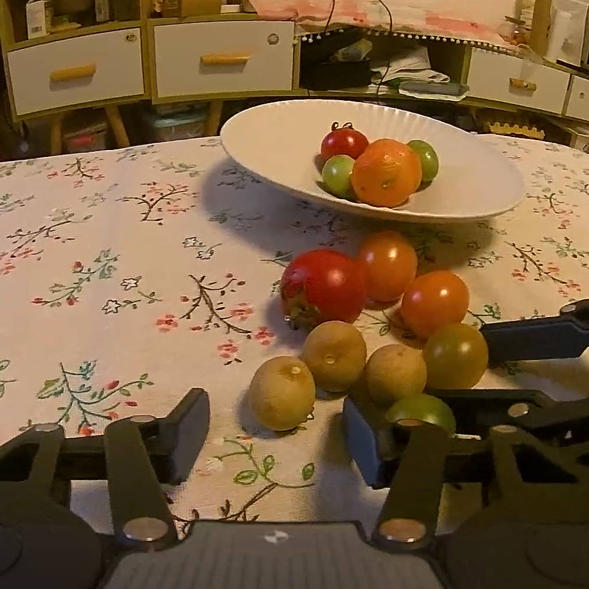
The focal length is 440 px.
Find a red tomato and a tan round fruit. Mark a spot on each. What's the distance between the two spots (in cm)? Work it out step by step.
Red tomato: at (325, 283), depth: about 18.0 cm
Tan round fruit: at (283, 383), depth: about 14.8 cm
Offset across the image: about 4.0 cm
Depth offset = 18.0 - 14.8 = 3.2 cm
Total distance = sqrt(offset across the image^2 + depth offset^2) = sqrt(4.0^2 + 3.2^2) = 5.1 cm
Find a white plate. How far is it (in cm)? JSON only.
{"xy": [273, 140], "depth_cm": 30.4}
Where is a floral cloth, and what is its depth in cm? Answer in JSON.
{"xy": [75, 290], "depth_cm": 21.1}
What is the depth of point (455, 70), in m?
1.104
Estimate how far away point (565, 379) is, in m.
0.170
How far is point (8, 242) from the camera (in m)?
0.243
